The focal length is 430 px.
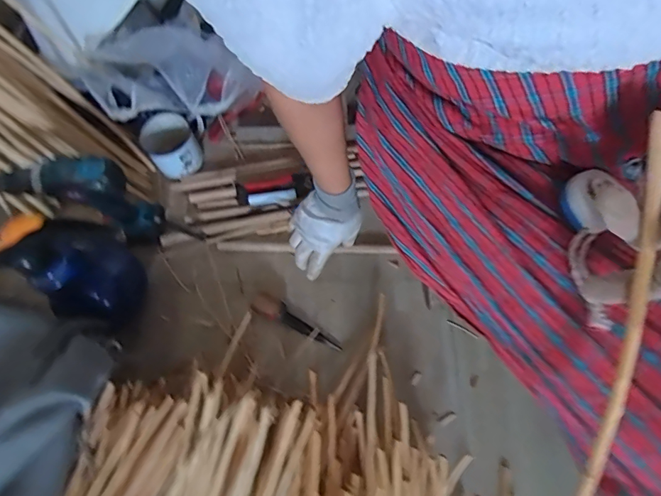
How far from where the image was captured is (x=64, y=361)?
53.3 centimetres

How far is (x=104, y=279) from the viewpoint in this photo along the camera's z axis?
0.654 metres

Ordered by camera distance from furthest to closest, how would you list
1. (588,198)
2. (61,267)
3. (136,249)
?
(136,249) → (61,267) → (588,198)

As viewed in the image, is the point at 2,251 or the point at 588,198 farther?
the point at 2,251

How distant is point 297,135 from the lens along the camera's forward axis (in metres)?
0.465

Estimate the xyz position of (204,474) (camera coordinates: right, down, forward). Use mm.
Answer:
(-156, 281, 534)

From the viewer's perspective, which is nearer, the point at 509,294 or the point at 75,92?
the point at 509,294

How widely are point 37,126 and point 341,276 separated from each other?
1.956ft

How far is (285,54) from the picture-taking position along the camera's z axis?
241 mm

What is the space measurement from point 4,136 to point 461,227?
77.0 cm

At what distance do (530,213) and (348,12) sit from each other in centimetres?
23.2

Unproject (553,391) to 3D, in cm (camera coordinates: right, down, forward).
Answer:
(19.2, 12.4, 36.9)

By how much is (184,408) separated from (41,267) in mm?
266

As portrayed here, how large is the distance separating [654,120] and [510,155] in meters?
0.110

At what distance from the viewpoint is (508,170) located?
0.371 m

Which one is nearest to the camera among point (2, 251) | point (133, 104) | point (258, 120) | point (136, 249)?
point (2, 251)

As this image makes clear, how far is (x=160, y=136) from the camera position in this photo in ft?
2.644

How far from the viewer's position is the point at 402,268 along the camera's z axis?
787 millimetres

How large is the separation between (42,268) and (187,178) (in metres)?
0.320

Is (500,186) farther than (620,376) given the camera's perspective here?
Yes

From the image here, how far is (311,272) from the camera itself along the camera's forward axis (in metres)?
0.695

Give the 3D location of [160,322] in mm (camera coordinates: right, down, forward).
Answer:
(-292, 128, 739)

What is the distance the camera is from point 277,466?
56.7 centimetres
